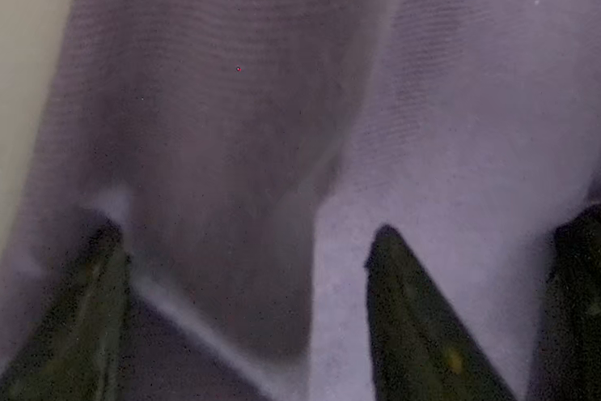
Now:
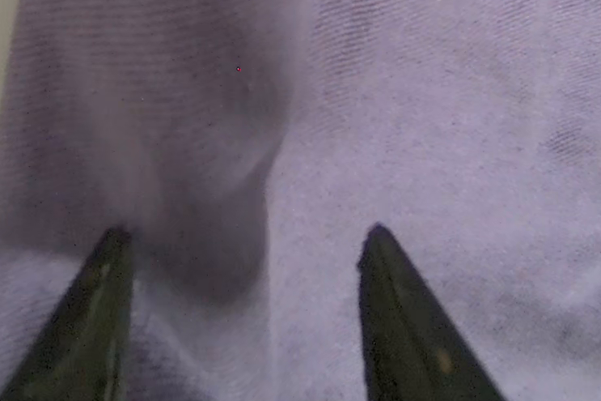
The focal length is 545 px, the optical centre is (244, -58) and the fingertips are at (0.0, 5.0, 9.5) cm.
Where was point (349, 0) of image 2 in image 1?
out of view
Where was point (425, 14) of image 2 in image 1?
[518, 18]
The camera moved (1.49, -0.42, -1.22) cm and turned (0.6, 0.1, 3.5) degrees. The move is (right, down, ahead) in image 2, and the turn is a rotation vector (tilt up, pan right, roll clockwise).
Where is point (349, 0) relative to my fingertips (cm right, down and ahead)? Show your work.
Same point in image 1: out of view, so can't triangulate
Depth ≈ 11.3 cm
Right of the camera = (x − centre x) × depth / focal length = (349 − 244) × 11.3 / 545 = 2.2 cm
Down from the camera = (y − centre y) × depth / focal length = (0 − (-58)) × 11.3 / 545 = 1.2 cm
Offset = (right, down, depth) − fingertips = (2.2, 1.2, 11.3) − (0.0, 5.0, 9.5) = (2.2, -3.8, 1.8) cm
Would the fingertips close on that exact spot? no
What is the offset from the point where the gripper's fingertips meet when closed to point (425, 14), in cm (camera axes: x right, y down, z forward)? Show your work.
Same point in image 1: (518, 18)
Lens distortion: small
Without the rotation = (518, 18) rotated by (-0.6, -0.1, -3.5) degrees = (521, 7)
Parallax in x = 521 − 425 = 96 px
Pixels from centre = 521 − 244 = 277 px
Depth = (focal length × move right − pixels from centre × move ahead) / parallax = (545 × 1.49 − 277 × (-1.22)) / 96 = (812.05 − (-337.94)) / 96 = 1149.99 / 96 = 12.0 cm
Right of the camera = (x − centre x) × depth / focal length = (425 − 244) × 12.0 / 545 = 4.0 cm
Down from the camera = (y − centre y) × depth / focal length = (14 − (-58)) × 12.0 / 545 = 1.6 cm
Offset = (right, down, depth) − fingertips = (4.0, 1.6, 12.0) − (0.0, 5.0, 9.5) = (4.0, -3.4, 2.5) cm
Would the fingertips close on that exact spot? no
